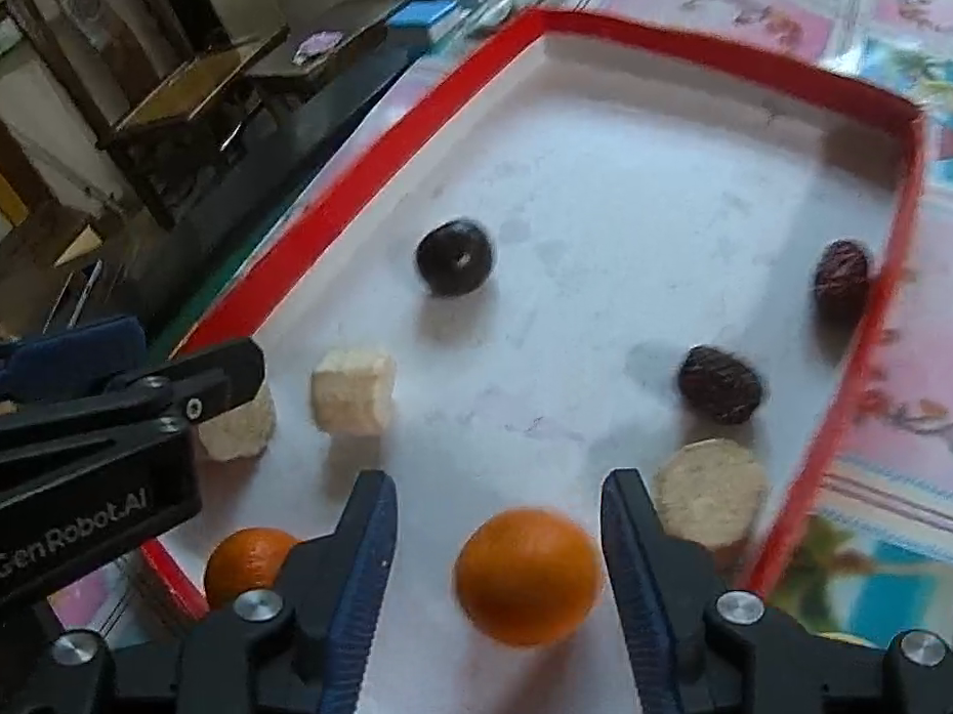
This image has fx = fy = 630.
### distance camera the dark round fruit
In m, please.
0.22 metres.

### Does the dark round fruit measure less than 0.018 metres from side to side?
Nope.

